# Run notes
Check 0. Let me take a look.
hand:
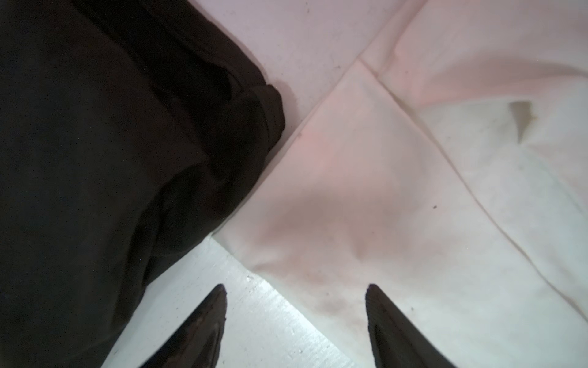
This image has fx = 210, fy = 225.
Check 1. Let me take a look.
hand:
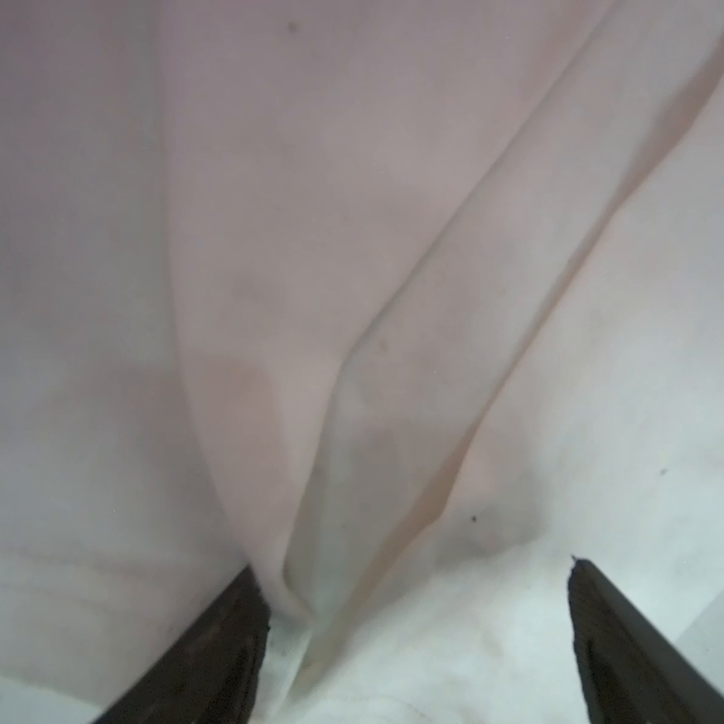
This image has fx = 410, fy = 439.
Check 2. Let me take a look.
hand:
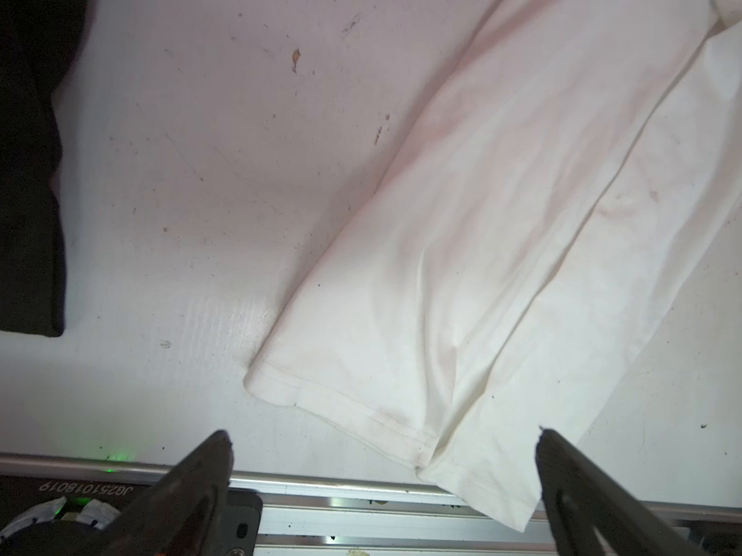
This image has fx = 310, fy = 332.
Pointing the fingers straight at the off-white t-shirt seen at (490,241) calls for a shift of 7.5 centimeters right and 1.3 centimeters up.
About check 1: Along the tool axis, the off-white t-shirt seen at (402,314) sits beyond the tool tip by 1.8 centimeters.
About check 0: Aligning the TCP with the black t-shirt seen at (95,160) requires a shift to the left.
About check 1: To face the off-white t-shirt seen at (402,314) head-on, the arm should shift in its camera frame up.
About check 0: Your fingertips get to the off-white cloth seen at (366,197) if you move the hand 4.0 centimeters right, 3.2 centimeters up and 3.3 centimeters forward.
